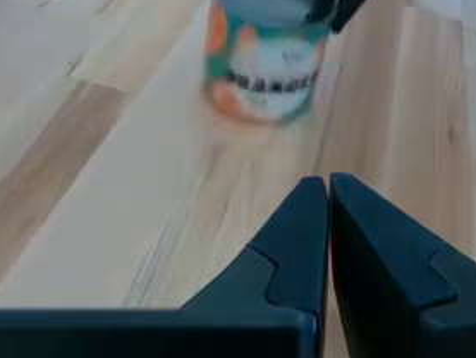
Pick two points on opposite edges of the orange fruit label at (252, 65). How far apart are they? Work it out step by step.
Physical size ≈ 5.5 cm
Endpoints: (207, 55), (314, 80)
Apparent size = √((314 − 207)² + (80 − 55)²) = 110 px
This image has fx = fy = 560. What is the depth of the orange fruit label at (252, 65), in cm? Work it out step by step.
Distance from the camera = focal length × physical size / apparent size = 560 × 5.5 / 110 = 28.0 cm
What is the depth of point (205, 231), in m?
0.233
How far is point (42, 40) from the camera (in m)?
0.313
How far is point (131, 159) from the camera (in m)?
0.257
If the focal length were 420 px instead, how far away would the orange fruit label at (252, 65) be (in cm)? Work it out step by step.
Distance from the camera = focal length × physical size / apparent size = 420 × 5.5 / 110 = 21.0 cm
